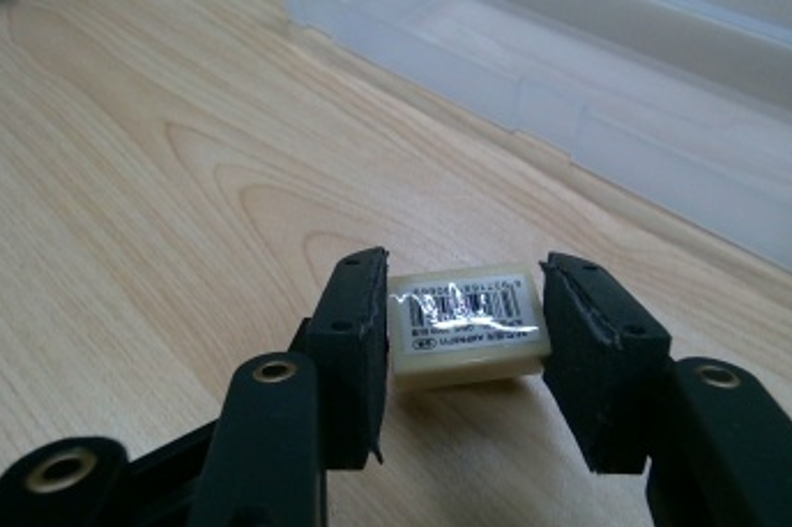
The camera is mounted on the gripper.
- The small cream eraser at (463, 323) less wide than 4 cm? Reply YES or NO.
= YES
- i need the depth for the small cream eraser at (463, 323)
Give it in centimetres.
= 9.2
